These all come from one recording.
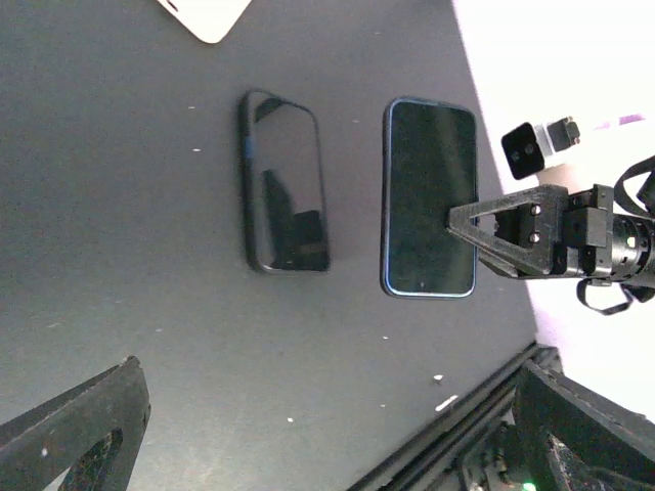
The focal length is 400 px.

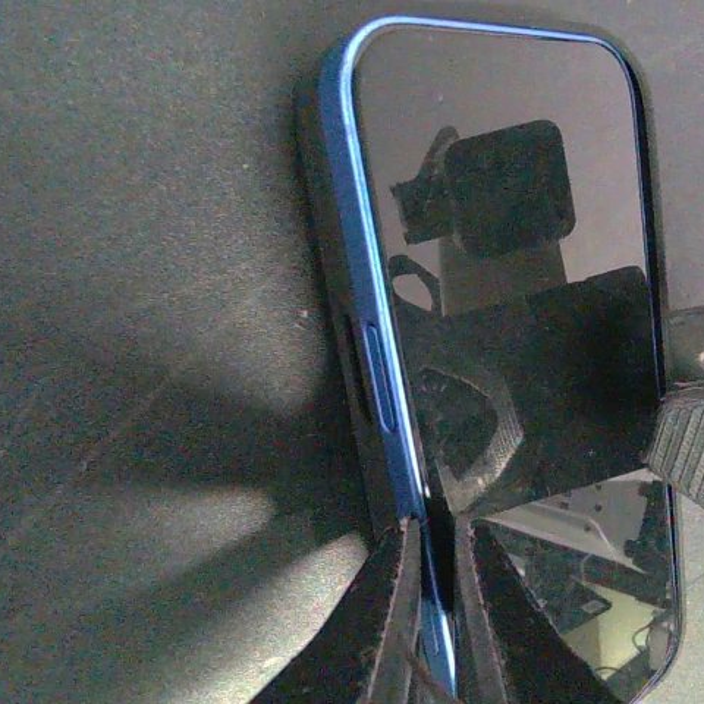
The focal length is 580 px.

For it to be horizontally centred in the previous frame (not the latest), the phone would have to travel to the left.
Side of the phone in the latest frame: right.
